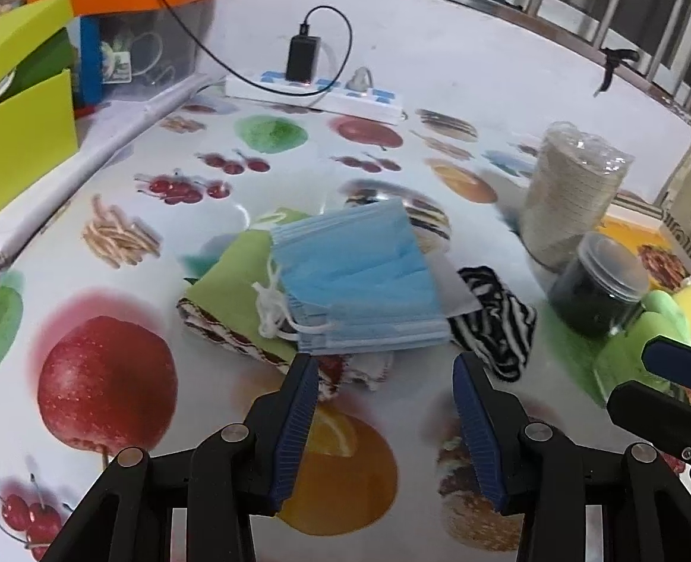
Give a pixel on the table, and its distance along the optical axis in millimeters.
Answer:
(88,292), 188 millimeters

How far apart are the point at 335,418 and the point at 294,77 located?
0.457m

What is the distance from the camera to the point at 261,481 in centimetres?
7.0

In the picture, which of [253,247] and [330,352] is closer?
[330,352]

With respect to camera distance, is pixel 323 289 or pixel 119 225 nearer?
pixel 323 289

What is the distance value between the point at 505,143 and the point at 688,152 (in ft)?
1.623

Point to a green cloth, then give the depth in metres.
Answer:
(230, 286), 0.197 metres

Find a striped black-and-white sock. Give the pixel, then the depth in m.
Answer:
(498, 322), 0.206 m

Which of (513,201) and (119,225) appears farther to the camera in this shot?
(513,201)

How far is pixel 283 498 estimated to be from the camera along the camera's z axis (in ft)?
0.237

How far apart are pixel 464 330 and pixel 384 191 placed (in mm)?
169

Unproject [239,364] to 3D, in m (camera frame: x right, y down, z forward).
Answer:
(-0.058, 0.045, 0.189)

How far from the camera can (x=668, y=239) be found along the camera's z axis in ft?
1.283

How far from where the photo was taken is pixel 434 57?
1.656 ft

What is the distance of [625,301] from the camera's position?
21.1 cm

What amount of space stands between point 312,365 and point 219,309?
0.088 meters

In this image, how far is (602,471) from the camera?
60 millimetres

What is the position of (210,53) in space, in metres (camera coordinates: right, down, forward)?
(-0.234, -0.369, 0.493)

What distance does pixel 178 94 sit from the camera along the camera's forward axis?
0.454m

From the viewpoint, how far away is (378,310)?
0.581ft
